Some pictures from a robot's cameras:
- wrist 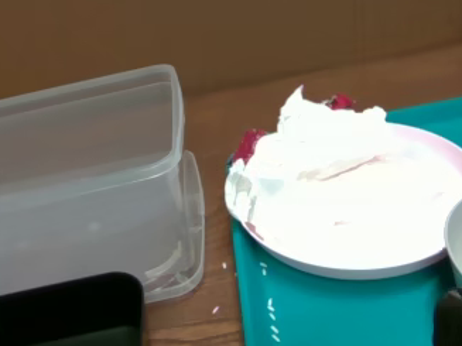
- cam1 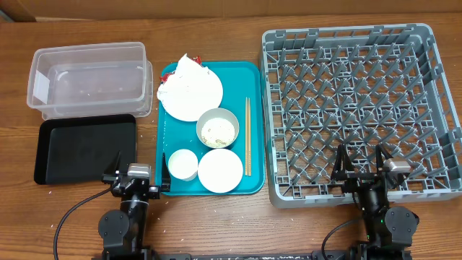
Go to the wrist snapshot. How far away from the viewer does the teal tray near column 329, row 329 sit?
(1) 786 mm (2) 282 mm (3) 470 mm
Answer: 2
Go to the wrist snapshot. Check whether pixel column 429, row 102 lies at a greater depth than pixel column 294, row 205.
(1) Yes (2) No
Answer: 1
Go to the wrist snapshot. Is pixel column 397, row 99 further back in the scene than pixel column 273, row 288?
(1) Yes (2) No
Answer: 1
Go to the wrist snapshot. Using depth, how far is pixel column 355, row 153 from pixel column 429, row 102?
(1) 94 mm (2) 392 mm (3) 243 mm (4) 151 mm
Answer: 4
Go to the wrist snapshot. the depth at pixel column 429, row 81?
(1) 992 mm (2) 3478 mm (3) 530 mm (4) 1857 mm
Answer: 3
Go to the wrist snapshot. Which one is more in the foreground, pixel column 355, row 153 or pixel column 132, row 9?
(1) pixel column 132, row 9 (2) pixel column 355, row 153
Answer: 2
